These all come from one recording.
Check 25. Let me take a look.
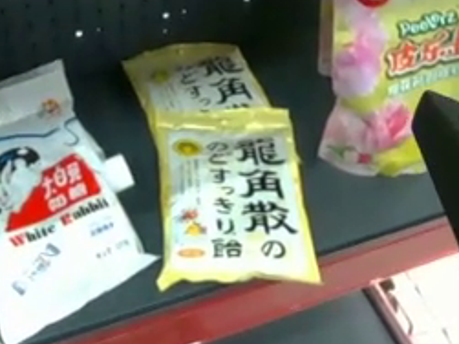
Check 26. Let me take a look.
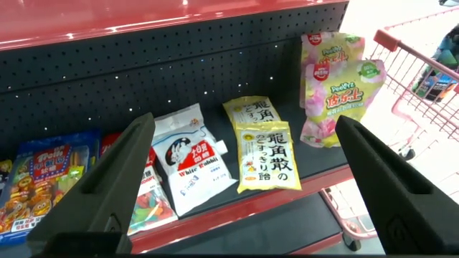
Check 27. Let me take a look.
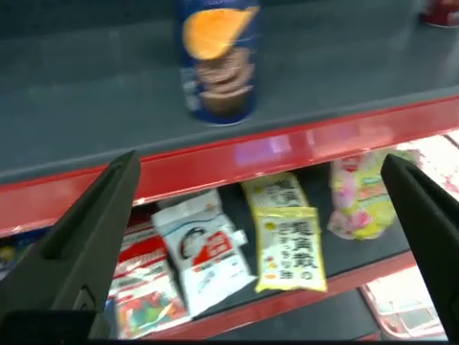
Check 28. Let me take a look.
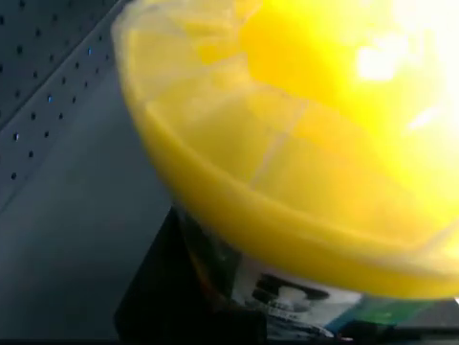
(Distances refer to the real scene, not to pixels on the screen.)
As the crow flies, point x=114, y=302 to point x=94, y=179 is 118 mm.
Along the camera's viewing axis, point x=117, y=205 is 284 mm out.
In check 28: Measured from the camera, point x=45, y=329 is 229 mm away.
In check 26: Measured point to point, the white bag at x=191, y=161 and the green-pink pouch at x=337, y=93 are 336 mm apart.
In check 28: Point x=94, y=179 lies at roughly 303 mm from the camera.
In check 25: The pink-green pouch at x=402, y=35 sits 511 mm from the camera.
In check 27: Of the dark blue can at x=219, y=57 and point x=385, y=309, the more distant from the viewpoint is point x=385, y=309.
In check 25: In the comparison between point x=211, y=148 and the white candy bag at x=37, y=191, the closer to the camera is the white candy bag at x=37, y=191.
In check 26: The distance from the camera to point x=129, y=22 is 164 mm.
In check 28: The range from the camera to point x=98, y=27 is 368 mm.
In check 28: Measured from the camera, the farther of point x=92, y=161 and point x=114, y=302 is point x=92, y=161.
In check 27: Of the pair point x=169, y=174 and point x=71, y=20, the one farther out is point x=71, y=20.
